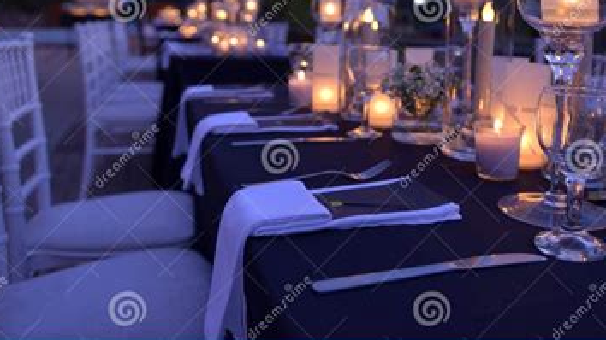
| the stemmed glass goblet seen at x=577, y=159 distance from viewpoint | 79.2 centimeters |
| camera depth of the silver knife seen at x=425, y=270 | 71.1 centimeters |
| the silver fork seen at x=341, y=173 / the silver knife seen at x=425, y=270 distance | 31.5 centimeters |
